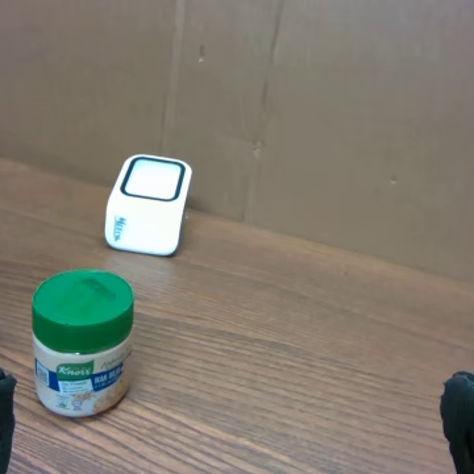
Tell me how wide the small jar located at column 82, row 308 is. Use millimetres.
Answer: 58 millimetres.
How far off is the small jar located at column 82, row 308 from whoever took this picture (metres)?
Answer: 0.269 metres.
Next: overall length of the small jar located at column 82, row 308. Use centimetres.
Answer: 9.8 centimetres.
